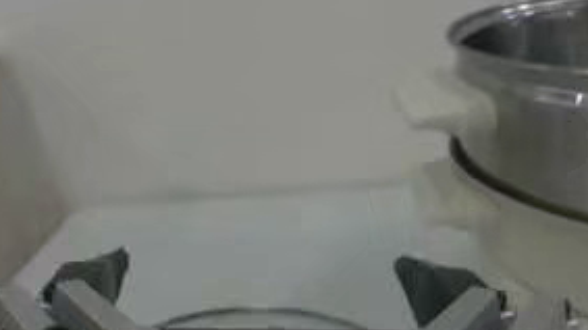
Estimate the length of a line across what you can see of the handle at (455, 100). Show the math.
Physical size ≈ 4.8 cm
Opposite edges: (399, 108), (486, 96)
Size in the image = √((486 - 399)² + (108 - 96)²) = 88 px
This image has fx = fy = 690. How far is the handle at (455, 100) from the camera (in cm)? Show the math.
Depth = focal length × physical size / size in the image = 690 × 4.8 / 88 = 37.6 cm
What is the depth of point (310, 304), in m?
0.553
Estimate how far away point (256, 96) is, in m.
0.762
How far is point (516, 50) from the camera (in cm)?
50.4
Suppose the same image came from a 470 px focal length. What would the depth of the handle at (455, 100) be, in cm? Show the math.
Depth = focal length × physical size / size in the image = 470 × 4.8 / 88 = 25.6 cm
